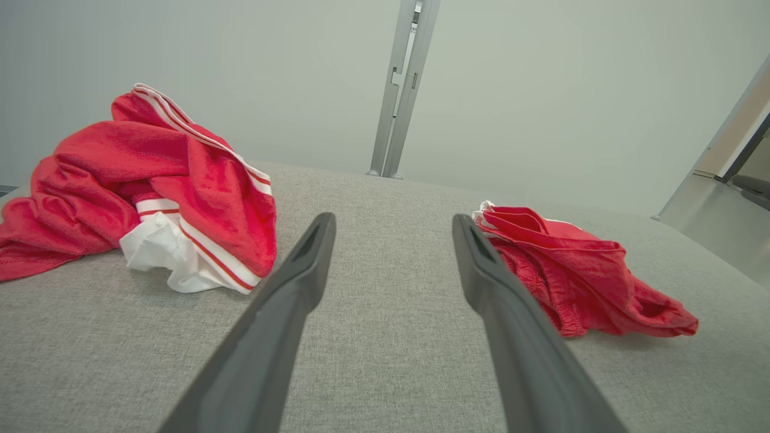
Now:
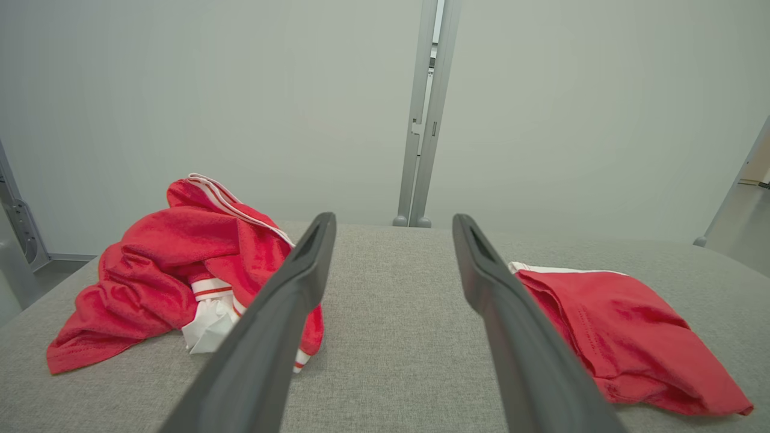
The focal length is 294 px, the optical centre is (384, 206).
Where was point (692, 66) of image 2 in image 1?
[674, 45]
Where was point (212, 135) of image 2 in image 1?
[173, 65]
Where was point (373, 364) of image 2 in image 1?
[327, 293]
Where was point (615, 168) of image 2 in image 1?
[586, 141]
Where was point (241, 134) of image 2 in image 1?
[206, 66]
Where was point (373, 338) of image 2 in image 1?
[330, 269]
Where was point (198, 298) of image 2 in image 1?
[143, 218]
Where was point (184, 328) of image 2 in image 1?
[123, 243]
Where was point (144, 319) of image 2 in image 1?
[80, 234]
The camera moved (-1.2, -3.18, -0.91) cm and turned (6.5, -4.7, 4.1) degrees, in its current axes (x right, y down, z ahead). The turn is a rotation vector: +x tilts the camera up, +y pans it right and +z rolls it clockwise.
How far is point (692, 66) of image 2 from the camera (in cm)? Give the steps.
Same point in image 1: (674, 45)
Lens distortion: too large to triangulate
Depth by eye ≈ 69.6 cm
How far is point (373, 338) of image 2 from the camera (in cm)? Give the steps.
Same point in image 1: (330, 269)
Lens distortion: small
Without the rotation = (330, 269) rotated by (-6.5, 4.7, -4.1) degrees = (359, 307)
Shift in y = 307 − 338 = -31 px
Pixels from centre = 307 − 206 = 101 px
Depth = (focal length × move down − pixels from centre × move ahead) ÷ shift = (294 × (-3.18) − 101 × (-0.91)) ÷ (-31) = (-934.92 − (-91.91)) ÷ (-31) = -843.01 ÷ (-31) = 27.2 cm
